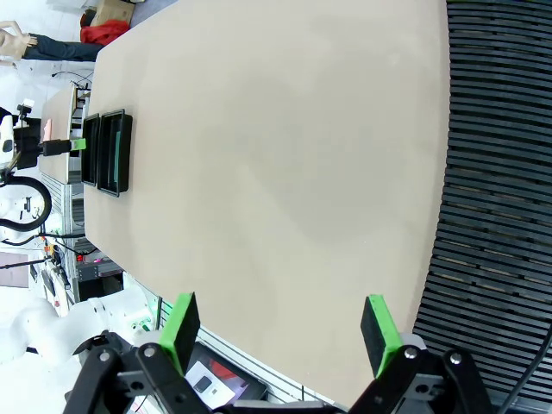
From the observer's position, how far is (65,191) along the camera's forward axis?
4.993ft

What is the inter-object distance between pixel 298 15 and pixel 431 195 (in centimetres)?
27.0

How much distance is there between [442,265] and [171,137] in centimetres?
46.3

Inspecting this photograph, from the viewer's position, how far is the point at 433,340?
0.814ft

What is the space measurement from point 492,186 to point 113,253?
0.795 meters

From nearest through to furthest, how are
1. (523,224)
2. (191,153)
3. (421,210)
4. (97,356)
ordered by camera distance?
(97,356) → (523,224) → (421,210) → (191,153)

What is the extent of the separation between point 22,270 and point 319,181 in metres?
3.115

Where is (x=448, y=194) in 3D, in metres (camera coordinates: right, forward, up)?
(0.148, 0.237, 0.018)

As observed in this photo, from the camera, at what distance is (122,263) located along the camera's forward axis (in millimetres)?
684

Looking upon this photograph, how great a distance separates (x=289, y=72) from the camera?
1.149ft

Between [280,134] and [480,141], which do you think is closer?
[480,141]

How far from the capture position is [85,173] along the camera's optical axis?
2.508ft

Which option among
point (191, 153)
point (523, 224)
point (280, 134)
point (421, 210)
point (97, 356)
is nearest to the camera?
point (97, 356)

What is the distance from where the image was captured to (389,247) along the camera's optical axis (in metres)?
0.296

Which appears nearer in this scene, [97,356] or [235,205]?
[97,356]

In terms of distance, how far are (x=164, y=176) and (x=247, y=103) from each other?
22.6 centimetres

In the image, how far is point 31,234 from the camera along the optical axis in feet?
4.750

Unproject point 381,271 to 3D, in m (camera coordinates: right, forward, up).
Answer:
(0.109, 0.303, -0.058)

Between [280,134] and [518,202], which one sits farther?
[280,134]

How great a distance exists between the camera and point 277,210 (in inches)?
14.98

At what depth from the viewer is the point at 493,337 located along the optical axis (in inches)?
8.30

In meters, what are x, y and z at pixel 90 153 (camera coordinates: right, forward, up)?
(-0.531, 0.757, 0.175)

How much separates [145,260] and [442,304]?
0.562 meters
